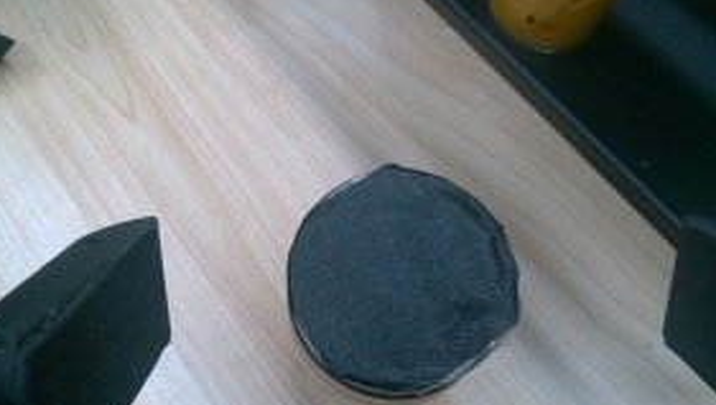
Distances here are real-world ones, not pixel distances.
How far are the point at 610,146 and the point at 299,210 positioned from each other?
156 millimetres

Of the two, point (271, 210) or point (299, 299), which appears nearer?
point (299, 299)

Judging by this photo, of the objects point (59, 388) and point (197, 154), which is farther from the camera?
point (197, 154)

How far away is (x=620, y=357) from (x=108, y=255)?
23.8 centimetres

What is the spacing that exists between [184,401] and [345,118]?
15.2 cm

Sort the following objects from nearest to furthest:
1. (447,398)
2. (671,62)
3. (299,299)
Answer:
1. (299,299)
2. (447,398)
3. (671,62)

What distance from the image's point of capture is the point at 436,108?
0.288m

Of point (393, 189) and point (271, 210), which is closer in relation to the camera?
point (393, 189)

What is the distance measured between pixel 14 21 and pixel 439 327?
287mm

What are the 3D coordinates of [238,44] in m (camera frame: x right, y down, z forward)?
(-0.064, -0.085, 0.296)

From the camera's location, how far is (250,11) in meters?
0.304

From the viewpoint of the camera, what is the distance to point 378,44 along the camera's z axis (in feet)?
0.985

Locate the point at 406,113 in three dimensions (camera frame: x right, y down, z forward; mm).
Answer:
(25, -46, 286)

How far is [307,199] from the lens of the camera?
266 millimetres

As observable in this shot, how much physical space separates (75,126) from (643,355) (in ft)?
0.954

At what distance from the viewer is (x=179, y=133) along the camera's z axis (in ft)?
0.903

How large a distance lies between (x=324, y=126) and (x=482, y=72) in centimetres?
9.1

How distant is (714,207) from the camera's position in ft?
0.869

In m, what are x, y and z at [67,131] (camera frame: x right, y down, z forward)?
(-0.143, -0.035, 0.272)

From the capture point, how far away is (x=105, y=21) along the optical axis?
0.973ft

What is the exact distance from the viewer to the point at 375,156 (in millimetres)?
276

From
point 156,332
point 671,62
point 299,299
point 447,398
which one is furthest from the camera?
point 671,62

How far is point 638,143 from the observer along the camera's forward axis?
0.274 metres
